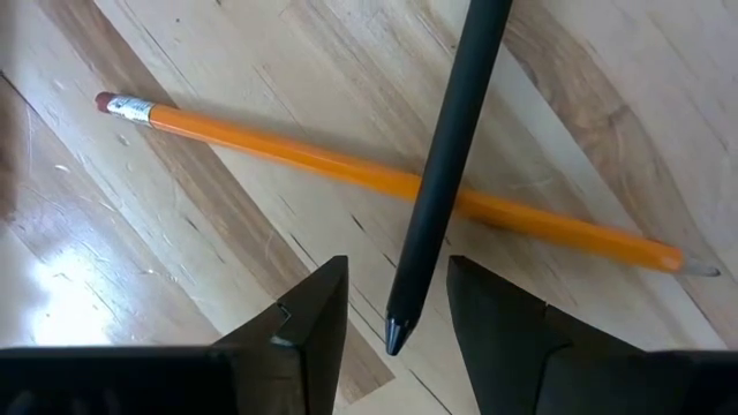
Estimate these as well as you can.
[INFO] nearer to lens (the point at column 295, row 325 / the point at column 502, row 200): The point at column 295, row 325
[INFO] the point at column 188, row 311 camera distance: 13.3 centimetres
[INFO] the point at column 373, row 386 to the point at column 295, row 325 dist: 7.3 centimetres
